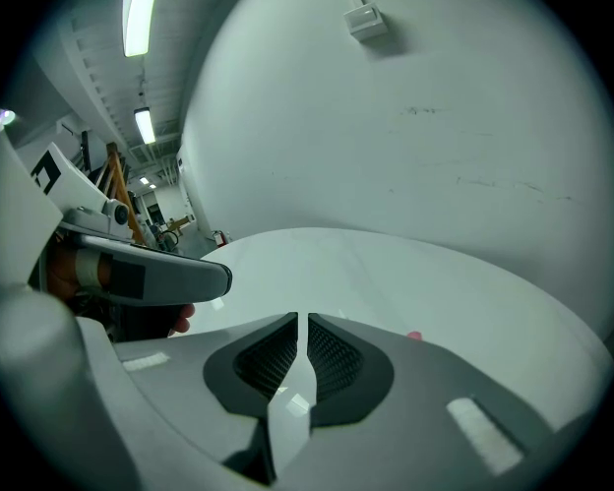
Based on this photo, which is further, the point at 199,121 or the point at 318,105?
the point at 199,121

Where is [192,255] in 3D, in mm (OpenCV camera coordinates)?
(-2177, 189, 2432)

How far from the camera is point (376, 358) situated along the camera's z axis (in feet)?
0.176

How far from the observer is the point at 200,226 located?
3252 millimetres

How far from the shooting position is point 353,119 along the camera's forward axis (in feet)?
1.008

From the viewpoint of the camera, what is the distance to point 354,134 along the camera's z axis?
0.327 metres

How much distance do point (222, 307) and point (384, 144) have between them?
1.655ft

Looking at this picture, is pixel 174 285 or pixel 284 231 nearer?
pixel 174 285

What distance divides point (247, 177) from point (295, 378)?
2.993 ft

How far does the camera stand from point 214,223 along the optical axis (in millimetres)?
2042

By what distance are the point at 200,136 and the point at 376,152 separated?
1734 millimetres

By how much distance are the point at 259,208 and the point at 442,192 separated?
2.736ft

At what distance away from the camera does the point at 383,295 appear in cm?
22.3

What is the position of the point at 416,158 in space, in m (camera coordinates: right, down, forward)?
(0.244, -0.193, 0.260)

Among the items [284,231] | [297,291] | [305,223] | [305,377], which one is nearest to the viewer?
[305,377]

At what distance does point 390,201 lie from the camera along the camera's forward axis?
34.9 cm

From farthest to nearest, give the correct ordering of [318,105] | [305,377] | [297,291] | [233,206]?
1. [233,206]
2. [318,105]
3. [297,291]
4. [305,377]

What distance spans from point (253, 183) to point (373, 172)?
65.6 centimetres

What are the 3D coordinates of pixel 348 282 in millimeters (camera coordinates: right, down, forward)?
(77, 69, 266)

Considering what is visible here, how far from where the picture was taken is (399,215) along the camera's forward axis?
0.347 meters

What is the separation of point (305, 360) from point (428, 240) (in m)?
0.380

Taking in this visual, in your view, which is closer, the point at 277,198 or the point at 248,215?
the point at 277,198

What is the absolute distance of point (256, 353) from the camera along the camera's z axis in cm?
6.5
